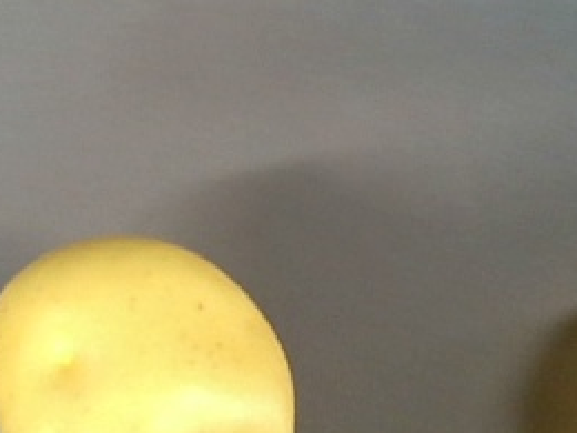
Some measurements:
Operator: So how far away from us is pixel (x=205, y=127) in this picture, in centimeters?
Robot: Its depth is about 24.2 centimeters.
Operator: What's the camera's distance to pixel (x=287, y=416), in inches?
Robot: That's 6.0 inches.
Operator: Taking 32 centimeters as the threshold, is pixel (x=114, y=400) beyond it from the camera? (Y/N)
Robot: N.
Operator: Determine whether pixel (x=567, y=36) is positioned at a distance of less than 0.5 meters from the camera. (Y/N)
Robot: Y.
